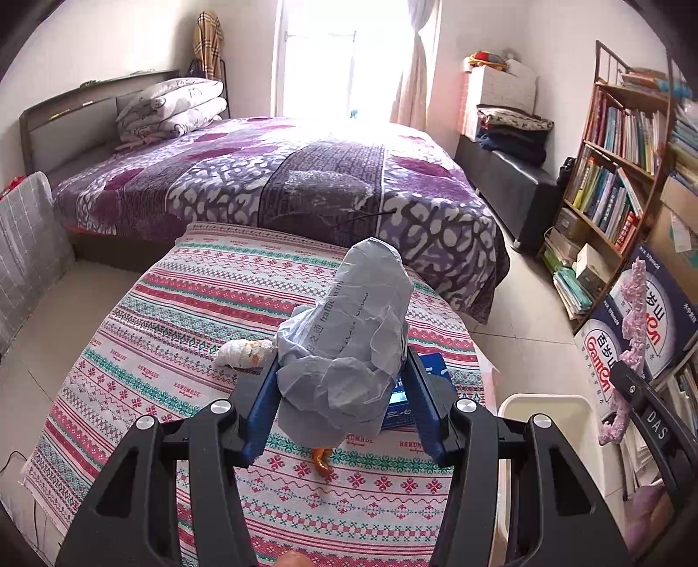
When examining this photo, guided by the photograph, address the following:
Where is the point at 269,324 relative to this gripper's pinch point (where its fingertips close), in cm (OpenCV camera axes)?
(-10.3, 1.4, 23.1)

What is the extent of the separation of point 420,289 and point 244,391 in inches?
16.47

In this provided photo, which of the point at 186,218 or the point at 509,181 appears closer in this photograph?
the point at 186,218

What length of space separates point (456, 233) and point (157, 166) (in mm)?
927

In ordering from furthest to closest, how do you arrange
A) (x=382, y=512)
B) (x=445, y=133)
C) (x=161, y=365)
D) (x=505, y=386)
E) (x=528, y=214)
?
(x=445, y=133) → (x=528, y=214) → (x=505, y=386) → (x=161, y=365) → (x=382, y=512)

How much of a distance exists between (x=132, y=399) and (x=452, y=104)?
2650 millimetres

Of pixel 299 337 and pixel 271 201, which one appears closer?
pixel 299 337

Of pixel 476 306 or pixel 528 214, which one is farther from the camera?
pixel 528 214

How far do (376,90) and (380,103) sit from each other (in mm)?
132

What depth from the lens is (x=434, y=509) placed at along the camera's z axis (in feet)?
0.64

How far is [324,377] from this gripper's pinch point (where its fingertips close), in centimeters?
4.4

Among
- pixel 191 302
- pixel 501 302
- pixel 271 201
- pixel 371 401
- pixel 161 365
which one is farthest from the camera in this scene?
pixel 501 302

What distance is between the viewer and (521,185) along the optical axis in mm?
1015

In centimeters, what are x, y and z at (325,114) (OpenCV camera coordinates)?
(-17.9, -166.5, 217.7)

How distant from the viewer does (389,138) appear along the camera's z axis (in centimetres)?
106.1

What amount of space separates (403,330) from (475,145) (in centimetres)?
207.0

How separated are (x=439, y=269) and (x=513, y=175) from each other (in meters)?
1.02

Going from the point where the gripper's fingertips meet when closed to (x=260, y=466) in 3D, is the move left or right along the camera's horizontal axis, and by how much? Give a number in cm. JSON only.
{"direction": "left", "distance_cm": 8.6}

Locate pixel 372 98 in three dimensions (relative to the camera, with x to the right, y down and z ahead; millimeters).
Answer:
(263, -1744, 2004)

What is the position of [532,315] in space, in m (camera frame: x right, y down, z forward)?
(0.685, 0.097, 0.804)

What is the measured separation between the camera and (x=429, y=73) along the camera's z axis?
1659 mm

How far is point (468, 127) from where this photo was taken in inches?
65.29

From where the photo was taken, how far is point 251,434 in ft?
0.21

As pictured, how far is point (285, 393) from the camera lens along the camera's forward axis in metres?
0.09

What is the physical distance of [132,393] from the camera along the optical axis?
24.8cm

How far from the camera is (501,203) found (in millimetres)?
1237

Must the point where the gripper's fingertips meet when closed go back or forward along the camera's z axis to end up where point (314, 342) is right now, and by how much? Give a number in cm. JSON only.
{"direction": "back", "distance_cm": 3.5}
